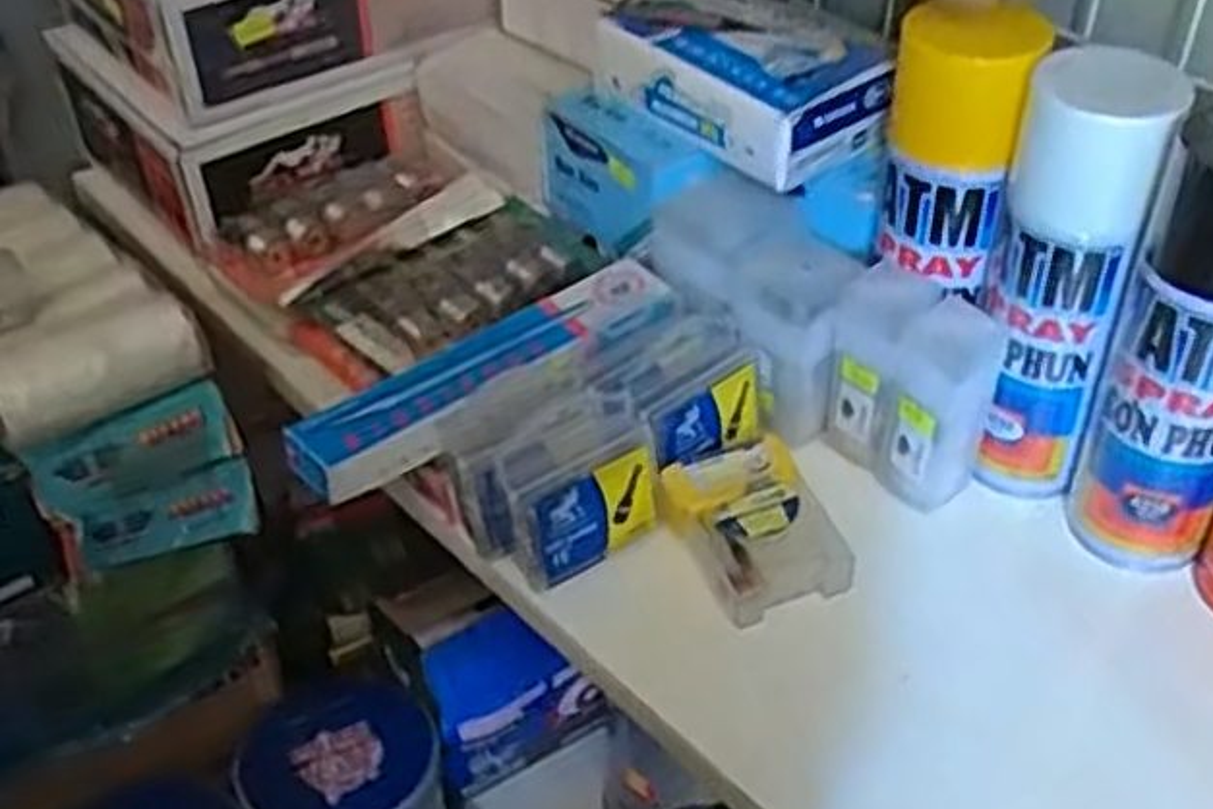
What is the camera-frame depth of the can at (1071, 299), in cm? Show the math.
Edge pixels: (1128, 47), (985, 485)
Physical size across the view ≈ 20.9 cm
Apparent size = √((1128 − 985)² + (485 − 47)²) = 461 px
Focal length ≈ 1250 px
Distance = focal length × physical size ÷ apparent size = 1250 × 20.9 ÷ 461 = 56.7 cm
